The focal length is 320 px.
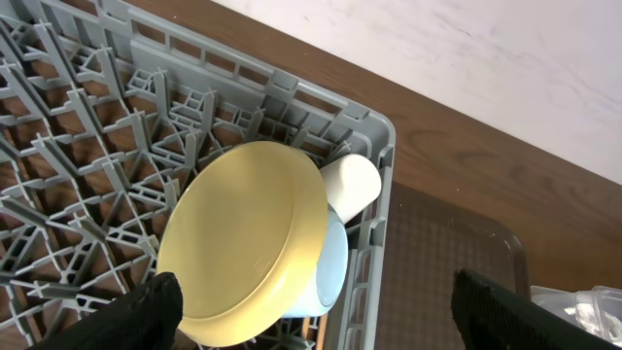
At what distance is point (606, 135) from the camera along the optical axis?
1.969 feet

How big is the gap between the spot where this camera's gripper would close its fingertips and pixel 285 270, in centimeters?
12.6

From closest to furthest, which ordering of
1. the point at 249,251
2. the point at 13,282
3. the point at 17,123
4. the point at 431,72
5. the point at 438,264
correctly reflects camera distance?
the point at 249,251, the point at 13,282, the point at 17,123, the point at 438,264, the point at 431,72

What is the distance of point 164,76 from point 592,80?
0.63 meters

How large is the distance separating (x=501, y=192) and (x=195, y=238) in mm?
538

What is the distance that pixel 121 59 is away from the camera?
1.244 ft

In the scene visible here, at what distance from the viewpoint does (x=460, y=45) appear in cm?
48.6

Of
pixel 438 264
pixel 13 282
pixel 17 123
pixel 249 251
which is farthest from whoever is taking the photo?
pixel 438 264

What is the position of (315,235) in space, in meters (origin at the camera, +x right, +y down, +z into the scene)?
(0.001, 0.043, 0.226)

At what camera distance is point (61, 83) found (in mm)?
353

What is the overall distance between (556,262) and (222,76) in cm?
63.5

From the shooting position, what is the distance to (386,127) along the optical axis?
392mm

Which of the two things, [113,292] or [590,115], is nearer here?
[113,292]

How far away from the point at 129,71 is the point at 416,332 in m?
0.49

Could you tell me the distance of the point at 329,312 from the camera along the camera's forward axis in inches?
14.55

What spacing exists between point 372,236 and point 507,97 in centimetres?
41.0

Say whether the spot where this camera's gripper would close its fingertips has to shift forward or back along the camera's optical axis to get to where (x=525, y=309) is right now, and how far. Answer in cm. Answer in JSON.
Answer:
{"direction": "back", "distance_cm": 2.7}

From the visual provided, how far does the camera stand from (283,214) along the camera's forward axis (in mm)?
235

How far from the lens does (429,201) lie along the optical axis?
498 millimetres

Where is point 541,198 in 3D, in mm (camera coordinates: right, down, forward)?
(443, 46, 607)

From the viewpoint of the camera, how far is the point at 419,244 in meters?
0.46

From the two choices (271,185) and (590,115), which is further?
(590,115)

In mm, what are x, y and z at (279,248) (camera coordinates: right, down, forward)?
(-24, 51, 222)

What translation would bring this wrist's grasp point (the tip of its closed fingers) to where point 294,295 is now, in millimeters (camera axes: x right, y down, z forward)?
(-12, 49, 122)

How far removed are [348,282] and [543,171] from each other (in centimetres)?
53.9

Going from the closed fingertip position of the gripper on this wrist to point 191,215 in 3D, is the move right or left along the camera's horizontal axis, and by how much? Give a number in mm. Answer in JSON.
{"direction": "left", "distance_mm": 113}

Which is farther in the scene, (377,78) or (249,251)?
(377,78)
